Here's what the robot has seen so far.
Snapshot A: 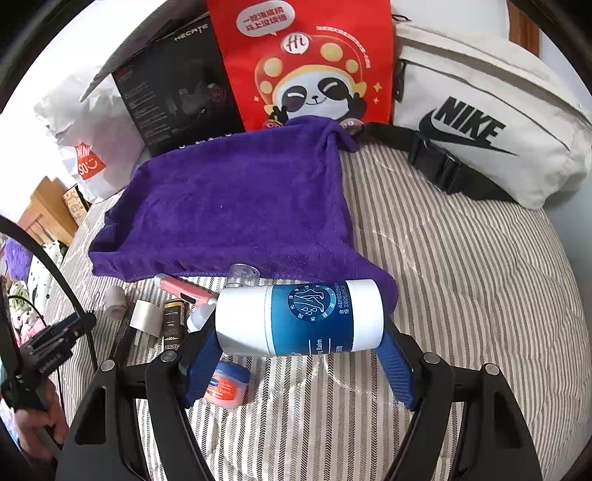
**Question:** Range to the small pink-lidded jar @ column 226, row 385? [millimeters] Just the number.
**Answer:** 135

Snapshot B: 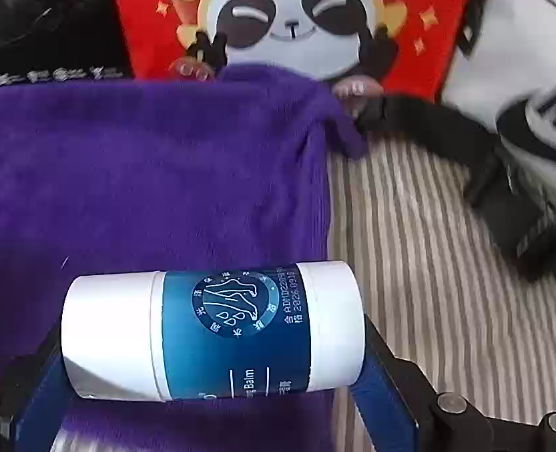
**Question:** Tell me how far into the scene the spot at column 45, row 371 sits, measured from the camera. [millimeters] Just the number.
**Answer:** 78

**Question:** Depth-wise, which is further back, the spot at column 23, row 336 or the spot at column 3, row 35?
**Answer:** spot at column 3, row 35

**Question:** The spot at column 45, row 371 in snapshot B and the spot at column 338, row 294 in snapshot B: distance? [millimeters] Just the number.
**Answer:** 73

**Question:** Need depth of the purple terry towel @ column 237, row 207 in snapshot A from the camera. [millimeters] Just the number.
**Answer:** 252

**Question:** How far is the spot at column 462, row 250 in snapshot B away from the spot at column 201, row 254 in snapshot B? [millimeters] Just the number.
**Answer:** 153

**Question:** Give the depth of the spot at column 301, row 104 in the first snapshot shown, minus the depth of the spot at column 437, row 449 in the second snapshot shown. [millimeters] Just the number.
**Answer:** 204

